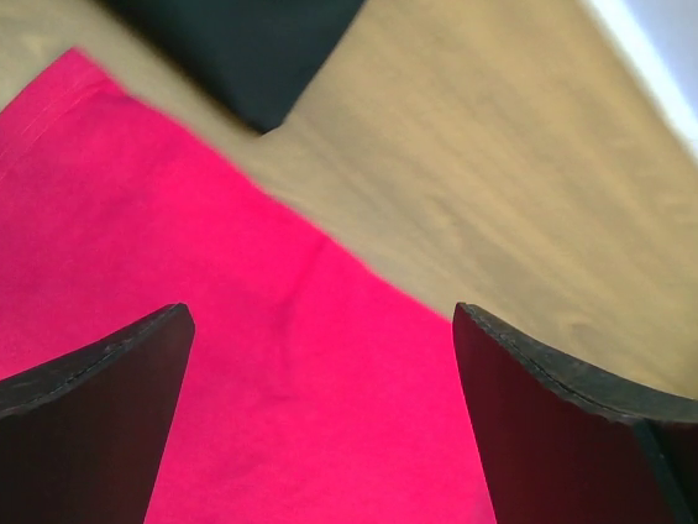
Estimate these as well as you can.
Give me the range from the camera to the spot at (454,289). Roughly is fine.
0.37 m

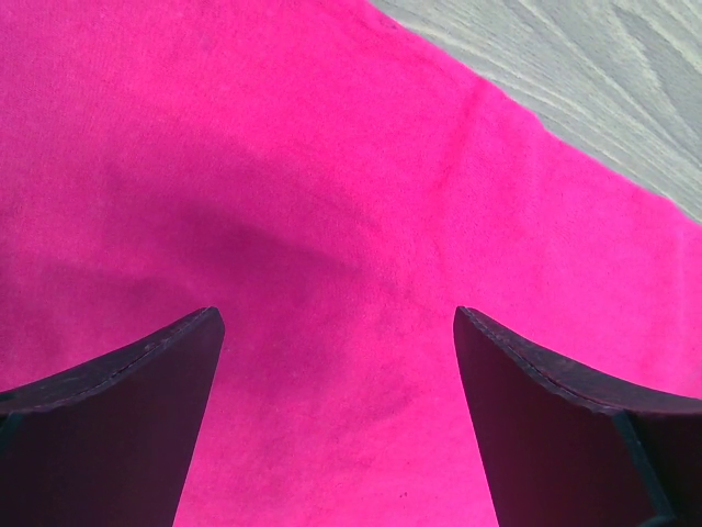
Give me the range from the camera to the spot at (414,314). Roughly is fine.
0.21 m

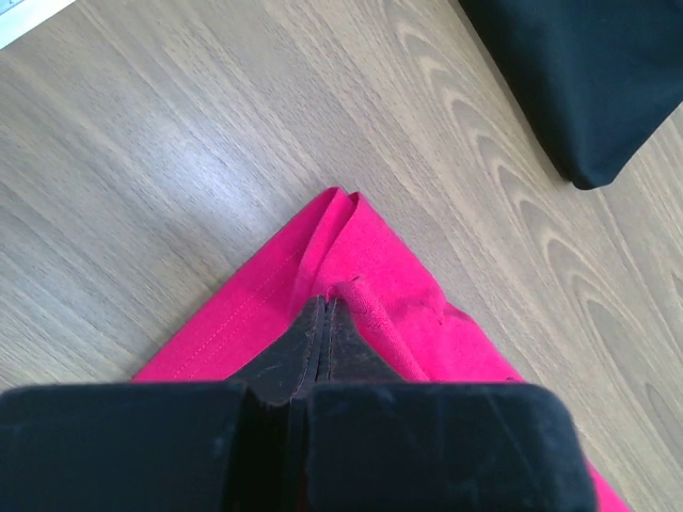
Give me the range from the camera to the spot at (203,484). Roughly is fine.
0.03 m

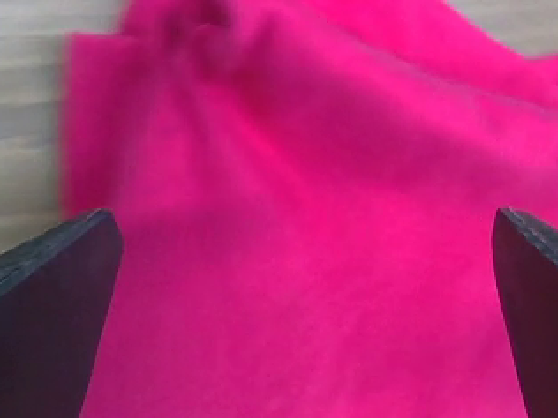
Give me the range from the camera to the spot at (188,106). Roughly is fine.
0.23 m

